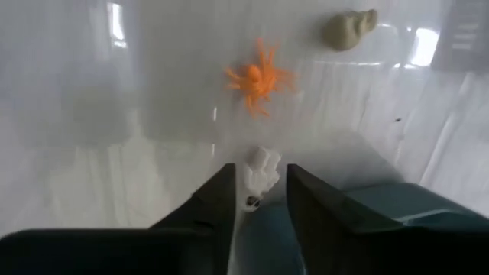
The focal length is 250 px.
From the camera's view, does putting your hand on the right side of the tan skull and pushing move the tan skull toward the white trinket?
yes
To retreat from the tan skull, should a gripper at the image's centre head left or right in the picture?
left
Sorting by position in the frame with the lowest in the image listed first, which of the tan skull or the orange spider comes first?
the orange spider
